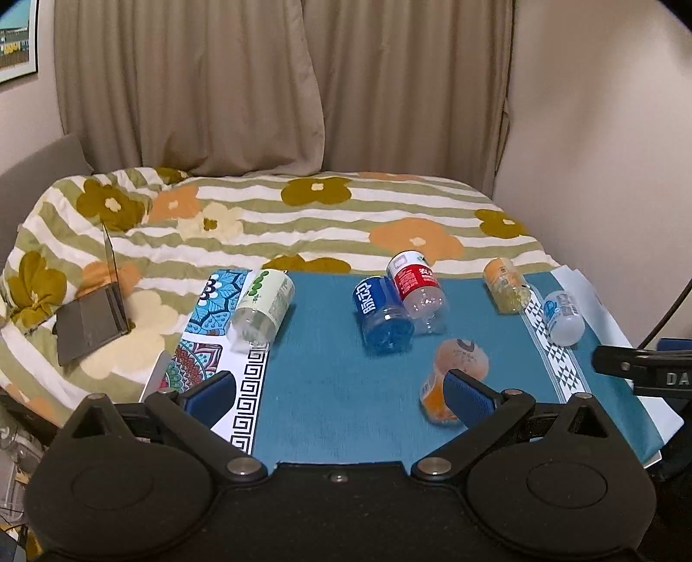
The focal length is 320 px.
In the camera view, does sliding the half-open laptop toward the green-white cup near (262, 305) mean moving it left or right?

right

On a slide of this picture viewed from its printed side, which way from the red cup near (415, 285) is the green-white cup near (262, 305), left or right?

left

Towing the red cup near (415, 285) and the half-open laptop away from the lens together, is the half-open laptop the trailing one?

no

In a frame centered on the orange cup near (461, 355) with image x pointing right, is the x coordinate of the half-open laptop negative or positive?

negative

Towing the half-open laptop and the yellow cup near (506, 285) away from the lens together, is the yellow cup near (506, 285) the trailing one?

yes

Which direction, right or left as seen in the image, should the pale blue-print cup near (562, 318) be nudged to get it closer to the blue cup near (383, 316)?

left

